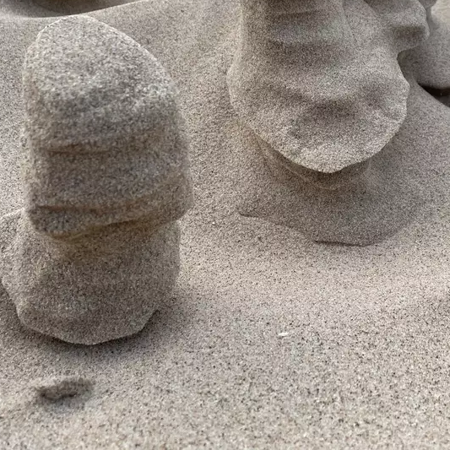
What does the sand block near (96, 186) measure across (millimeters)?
about 57 mm

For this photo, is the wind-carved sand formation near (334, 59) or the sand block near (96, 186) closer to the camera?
the sand block

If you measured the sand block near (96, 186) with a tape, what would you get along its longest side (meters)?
about 0.109 m

